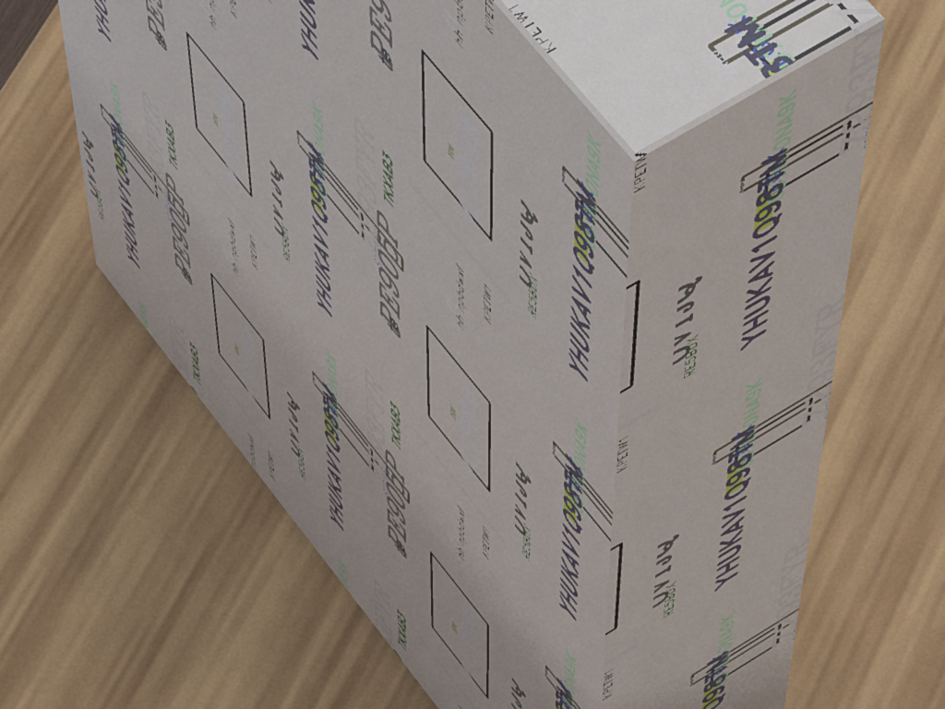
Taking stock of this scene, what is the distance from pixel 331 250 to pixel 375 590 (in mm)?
121

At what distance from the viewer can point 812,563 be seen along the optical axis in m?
0.886

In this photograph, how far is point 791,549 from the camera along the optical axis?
2.497 ft

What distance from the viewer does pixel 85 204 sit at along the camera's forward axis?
37.05 inches

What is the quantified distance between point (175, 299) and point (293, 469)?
50 millimetres

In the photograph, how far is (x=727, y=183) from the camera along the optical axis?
24.87 inches

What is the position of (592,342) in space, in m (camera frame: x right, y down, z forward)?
(0.021, -0.002, 0.664)

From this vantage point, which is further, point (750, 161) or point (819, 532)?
point (819, 532)

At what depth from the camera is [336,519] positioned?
2.819 feet

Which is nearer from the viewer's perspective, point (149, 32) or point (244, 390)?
point (149, 32)

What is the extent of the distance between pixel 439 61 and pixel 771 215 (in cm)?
6.3

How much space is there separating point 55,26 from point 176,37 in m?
0.195

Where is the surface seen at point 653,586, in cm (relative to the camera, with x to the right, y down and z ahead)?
(3.5, 4.4, 73.4)

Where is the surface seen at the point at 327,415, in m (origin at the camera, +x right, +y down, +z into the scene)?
(-0.031, 0.013, 0.825)

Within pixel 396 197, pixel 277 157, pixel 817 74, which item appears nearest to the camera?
pixel 817 74

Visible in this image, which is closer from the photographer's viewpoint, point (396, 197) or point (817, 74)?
point (817, 74)

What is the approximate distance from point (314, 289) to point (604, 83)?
0.184 metres

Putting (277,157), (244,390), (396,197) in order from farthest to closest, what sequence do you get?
(244,390) → (277,157) → (396,197)

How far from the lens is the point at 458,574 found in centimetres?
80.0

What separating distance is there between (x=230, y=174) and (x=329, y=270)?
40 millimetres

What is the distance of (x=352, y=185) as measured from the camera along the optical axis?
73.3 centimetres

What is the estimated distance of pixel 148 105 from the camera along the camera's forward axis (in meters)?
0.825

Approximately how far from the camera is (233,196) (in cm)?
80.4
